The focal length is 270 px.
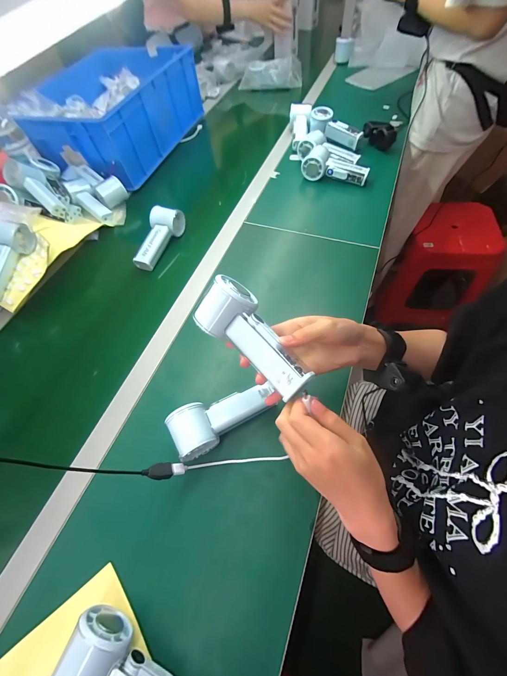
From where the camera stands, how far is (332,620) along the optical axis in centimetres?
85.9

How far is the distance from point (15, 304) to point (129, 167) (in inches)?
17.28

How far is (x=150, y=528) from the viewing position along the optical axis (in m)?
0.34

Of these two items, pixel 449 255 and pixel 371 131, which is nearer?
pixel 371 131

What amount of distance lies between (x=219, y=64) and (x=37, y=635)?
5.180 ft

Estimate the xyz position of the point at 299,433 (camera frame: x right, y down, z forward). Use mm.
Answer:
(42, 87, 249)

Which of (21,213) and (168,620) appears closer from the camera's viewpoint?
(168,620)

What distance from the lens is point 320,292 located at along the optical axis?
0.53 m

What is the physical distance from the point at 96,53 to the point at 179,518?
1.29 meters

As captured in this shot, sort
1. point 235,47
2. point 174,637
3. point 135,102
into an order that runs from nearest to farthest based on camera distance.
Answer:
1. point 174,637
2. point 135,102
3. point 235,47

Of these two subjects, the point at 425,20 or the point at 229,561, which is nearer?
the point at 229,561

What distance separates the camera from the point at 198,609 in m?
0.31

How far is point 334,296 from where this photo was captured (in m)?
0.52

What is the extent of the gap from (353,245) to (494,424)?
1.370ft

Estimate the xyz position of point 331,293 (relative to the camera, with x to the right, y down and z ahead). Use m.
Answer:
(0.150, -0.086, 0.526)

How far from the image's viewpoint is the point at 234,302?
0.28 m

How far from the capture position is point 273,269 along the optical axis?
546 mm

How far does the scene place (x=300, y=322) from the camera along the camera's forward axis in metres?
0.31

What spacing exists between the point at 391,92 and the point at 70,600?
1427 millimetres

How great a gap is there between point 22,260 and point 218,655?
2.234ft

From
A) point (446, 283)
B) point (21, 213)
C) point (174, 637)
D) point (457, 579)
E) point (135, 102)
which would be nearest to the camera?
point (457, 579)

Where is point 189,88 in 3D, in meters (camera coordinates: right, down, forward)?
(-0.197, -0.763, 0.836)

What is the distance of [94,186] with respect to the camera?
0.69 metres
